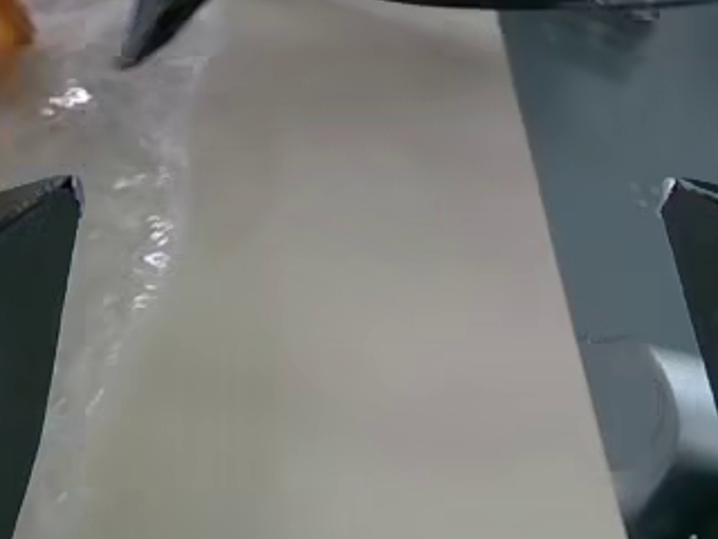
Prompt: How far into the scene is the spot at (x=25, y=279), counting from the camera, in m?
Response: 0.082

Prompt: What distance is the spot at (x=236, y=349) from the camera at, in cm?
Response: 20.3

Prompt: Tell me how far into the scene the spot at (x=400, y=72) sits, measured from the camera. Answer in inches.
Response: 11.5

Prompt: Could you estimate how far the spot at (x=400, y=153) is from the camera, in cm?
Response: 26.6

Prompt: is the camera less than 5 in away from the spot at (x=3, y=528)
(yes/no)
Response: yes

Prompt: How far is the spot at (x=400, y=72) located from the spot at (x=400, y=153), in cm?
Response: 4.0

